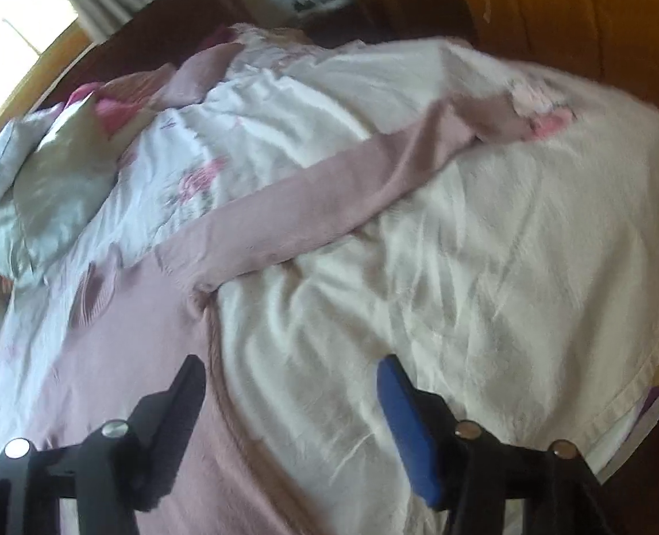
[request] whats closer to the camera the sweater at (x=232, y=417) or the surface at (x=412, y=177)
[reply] the sweater at (x=232, y=417)
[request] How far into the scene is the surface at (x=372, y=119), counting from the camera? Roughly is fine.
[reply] About 46 centimeters.
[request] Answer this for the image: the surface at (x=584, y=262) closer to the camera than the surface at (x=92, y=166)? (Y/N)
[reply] Y
